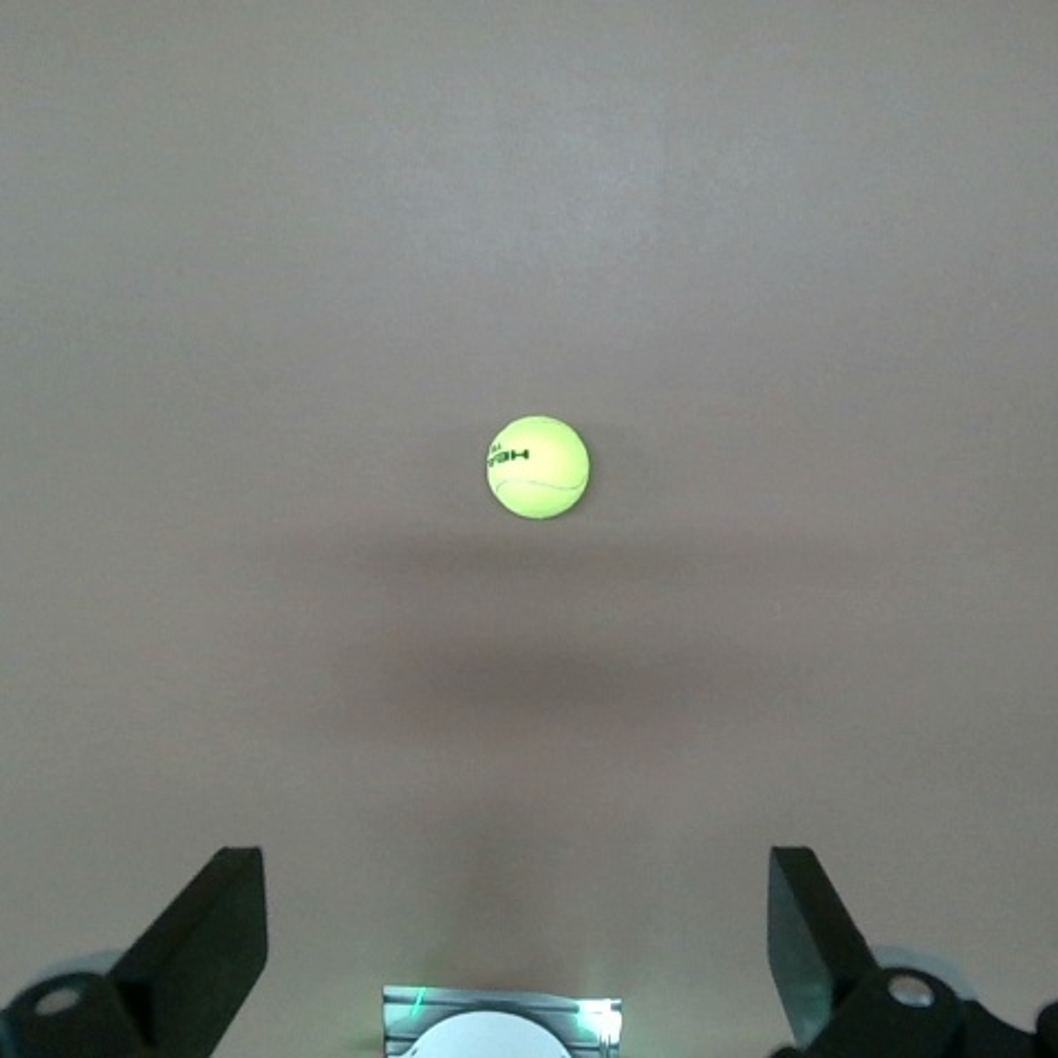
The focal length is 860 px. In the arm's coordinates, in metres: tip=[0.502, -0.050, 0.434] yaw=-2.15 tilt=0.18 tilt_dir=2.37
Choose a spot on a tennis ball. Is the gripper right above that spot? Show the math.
Tennis ball: at (538, 463)
Spot straight below the gripper: (577, 475)
Offset right in the picture ≈ -0.023 m
Offset up in the picture ≈ 0.009 m
Picture right, in the arm's axes = (cos(yaw), sin(yaw)) = (cos(-2.15), sin(-2.15)) = (-0.547, -0.837)
Picture up, in the arm's axes = (-sin(yaw), cos(yaw)) = (0.837, -0.547)
Move = offset right · picture right + offset up · picture up = -0.023 · (-0.547, -0.837) + 0.009 · (0.837, -0.547) = (0.020, 0.014) m
Target = tip + move = (0.502, -0.050) + (0.020, 0.014) = (0.522, -0.036) m
Length of the move = √(0.020² + 0.014²) = 0.024 m
Lined up (within 0.02 m)? 0.024 ≥ 0.02, so no
